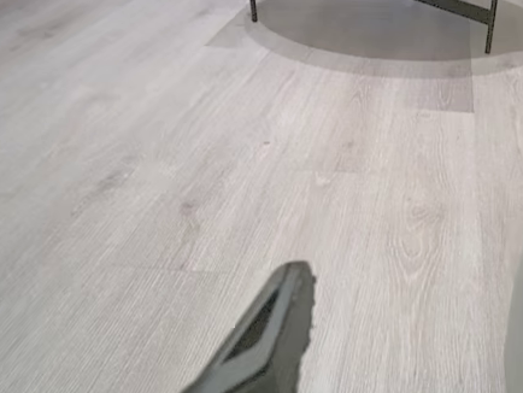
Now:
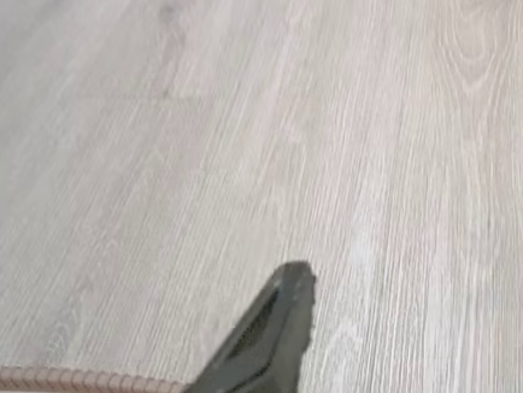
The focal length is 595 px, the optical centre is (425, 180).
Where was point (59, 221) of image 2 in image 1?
[92, 355]
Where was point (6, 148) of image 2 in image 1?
[52, 299]
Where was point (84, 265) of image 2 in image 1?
[110, 389]
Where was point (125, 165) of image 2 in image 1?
[147, 317]
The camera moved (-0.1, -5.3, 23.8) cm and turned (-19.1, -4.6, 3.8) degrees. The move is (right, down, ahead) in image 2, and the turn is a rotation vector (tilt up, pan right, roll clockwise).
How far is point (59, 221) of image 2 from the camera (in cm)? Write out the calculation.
In image 1: (92, 355)
Lens distortion: small
With the camera's turn undone = (92, 355) rotated by (19.1, 4.6, -3.8) degrees = (170, 167)
Disparity in x = 170 - 59 = 111 px
Pixels from centre = 170 - 425 = -255 px
Depth = (focal length * move right - pixels from centre * move ahead) / disparity = (595 * (-0.1) - (-255) * 23.8) / 111 = (-59.5 - (-6069)) / 111 = 6009.5 / 111 = 54.1 cm
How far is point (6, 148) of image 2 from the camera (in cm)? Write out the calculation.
In image 1: (52, 299)
Lens distortion: small
With the camera's turn undone = (52, 299) rotated by (19.1, 4.6, -3.8) degrees = (123, 119)
Disparity in x = 123 - 6 = 117 px
Pixels from centre = 123 - 425 = -302 px
Depth = (focal length * move right - pixels from centre * move ahead) / disparity = (595 * (-0.1) - (-302) * 23.8) / 117 = (-59.5 - (-7187.6)) / 117 = 7128.1 / 117 = 60.9 cm
